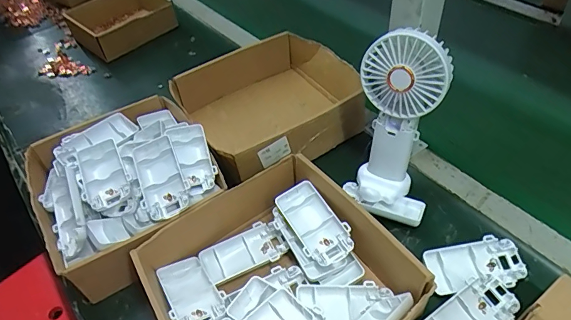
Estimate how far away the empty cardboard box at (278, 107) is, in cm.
59.6
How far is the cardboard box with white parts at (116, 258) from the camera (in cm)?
49.8
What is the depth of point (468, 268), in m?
0.421
